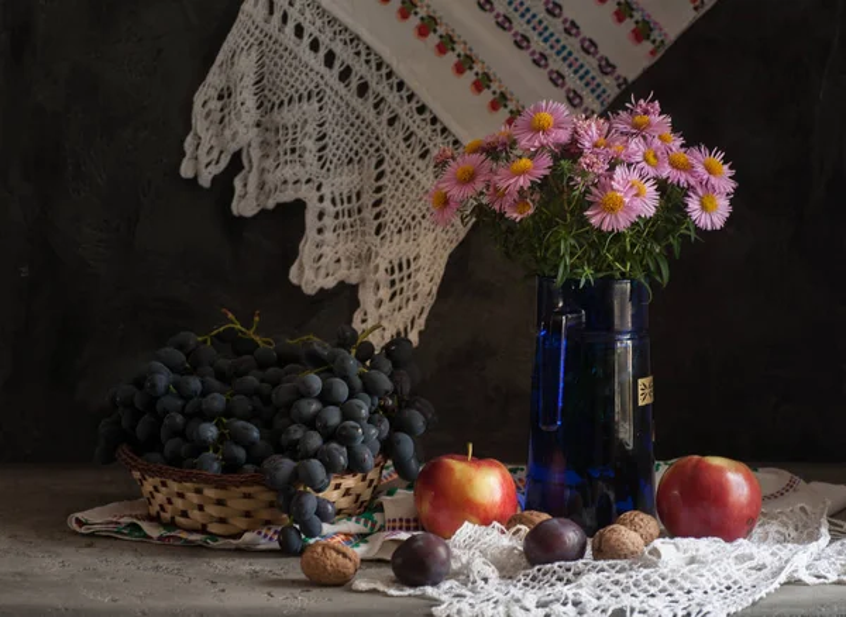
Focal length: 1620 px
Find the depth of the red apple at (708, 499). I need it in millimeters.
Answer: 1184 millimetres
How far into the scene is the bouquet of pink asters, counting from the camera, in millimeters?
Answer: 1164 millimetres
How much distance lies between the bouquet of pink asters at (587, 192) and the blue glass vase at (592, 402), point to point, in millimeters?
Answer: 155 millimetres
If I'm looking through this camera, how far away is the bunch of dark grapes, in millimeters?
Answer: 1226 millimetres
Give the depth of pixel (167, 24) relative to the camera. I need it in millimeters.
Answer: 1445 millimetres
How far is the wicker basket from where the picture was taken, in millimeters?
Answer: 1194 millimetres
